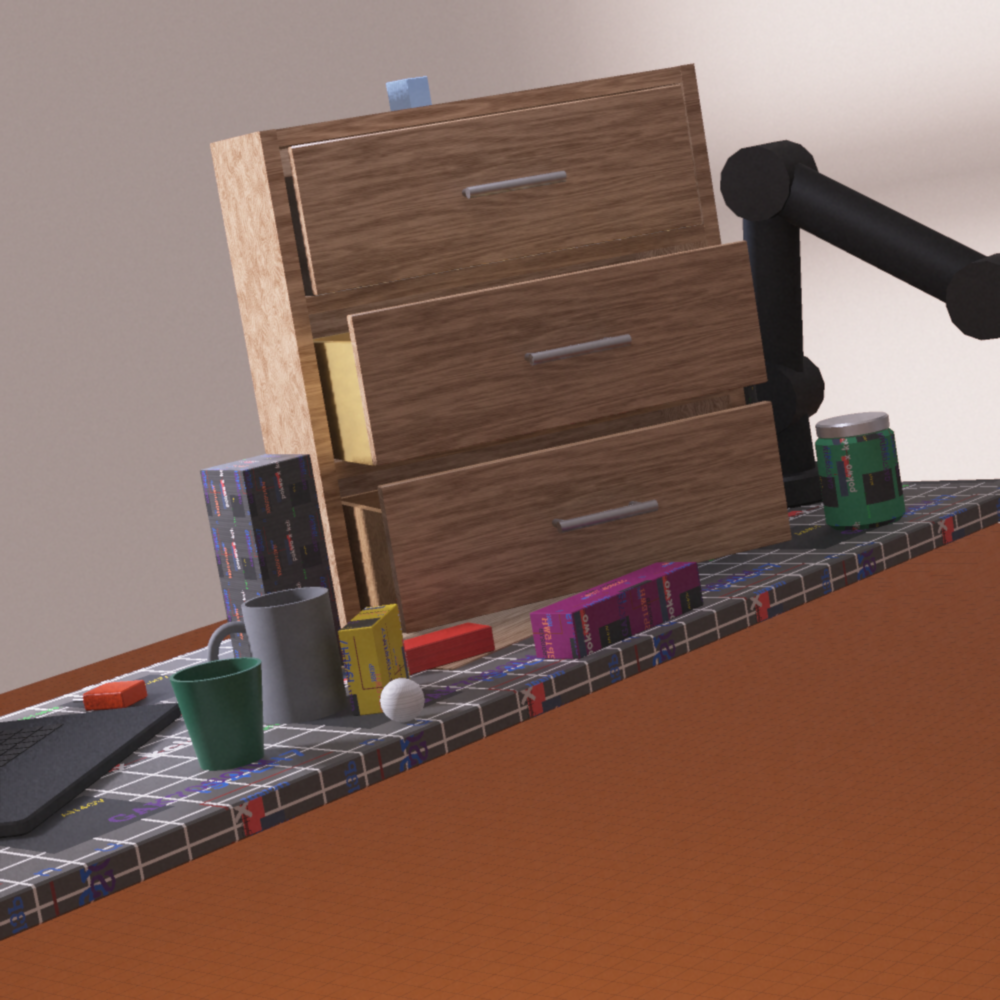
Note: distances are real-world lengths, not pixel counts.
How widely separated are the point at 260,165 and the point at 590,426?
0.506 metres

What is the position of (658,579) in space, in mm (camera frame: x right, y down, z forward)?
(142, 71, 2137)

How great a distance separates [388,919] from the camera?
438.7 cm

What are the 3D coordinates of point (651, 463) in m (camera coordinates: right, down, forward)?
(0.144, -0.035, 2.270)

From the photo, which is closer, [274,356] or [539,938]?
[274,356]

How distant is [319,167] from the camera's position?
221.3cm

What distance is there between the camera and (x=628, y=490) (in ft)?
7.425

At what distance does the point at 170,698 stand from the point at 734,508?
0.572 m

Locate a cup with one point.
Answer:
(223, 711)

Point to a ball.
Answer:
(402,700)

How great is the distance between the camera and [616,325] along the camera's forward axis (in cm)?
224.7

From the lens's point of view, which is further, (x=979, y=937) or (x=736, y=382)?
(x=979, y=937)

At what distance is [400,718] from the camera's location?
1.912 m

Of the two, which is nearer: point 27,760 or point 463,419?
point 27,760

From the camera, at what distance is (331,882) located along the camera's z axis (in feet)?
15.343

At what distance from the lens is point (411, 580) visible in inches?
85.98

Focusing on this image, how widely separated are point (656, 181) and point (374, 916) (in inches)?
93.29

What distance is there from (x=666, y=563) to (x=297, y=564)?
0.340 m

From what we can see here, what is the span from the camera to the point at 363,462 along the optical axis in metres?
2.205
